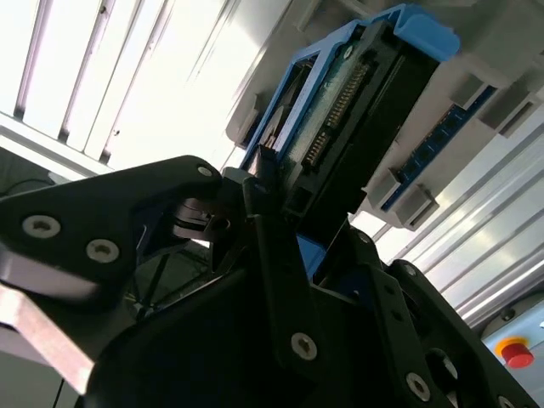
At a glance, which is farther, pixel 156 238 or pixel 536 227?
pixel 536 227

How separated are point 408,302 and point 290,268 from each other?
52 millimetres

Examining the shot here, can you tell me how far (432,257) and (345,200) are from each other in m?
0.312

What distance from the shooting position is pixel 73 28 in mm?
264

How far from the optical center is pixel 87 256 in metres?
0.065

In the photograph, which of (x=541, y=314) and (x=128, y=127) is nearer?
(x=128, y=127)

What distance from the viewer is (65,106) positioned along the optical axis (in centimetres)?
29.7

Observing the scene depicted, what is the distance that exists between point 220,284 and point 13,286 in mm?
40

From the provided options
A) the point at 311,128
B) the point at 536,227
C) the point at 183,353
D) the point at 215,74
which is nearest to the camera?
the point at 183,353

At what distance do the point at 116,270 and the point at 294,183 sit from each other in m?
0.066

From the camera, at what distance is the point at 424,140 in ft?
0.966

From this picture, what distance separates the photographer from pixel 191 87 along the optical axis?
11.32 inches

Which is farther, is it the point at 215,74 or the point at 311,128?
the point at 215,74

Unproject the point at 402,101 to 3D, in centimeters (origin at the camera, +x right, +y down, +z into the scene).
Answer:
(4.1, -3.2, 10.5)

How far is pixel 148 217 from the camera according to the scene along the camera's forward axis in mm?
91

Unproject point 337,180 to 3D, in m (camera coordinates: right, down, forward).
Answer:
(0.023, -0.007, 0.113)

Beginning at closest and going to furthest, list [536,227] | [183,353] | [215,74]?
[183,353]
[215,74]
[536,227]

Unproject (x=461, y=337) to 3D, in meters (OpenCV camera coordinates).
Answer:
(0.055, 0.039, 0.096)

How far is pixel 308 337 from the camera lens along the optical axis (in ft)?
0.219

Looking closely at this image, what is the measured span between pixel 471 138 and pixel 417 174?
60 millimetres

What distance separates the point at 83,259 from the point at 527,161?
378mm

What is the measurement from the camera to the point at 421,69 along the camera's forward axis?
0.337 feet

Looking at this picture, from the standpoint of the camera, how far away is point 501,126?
266mm
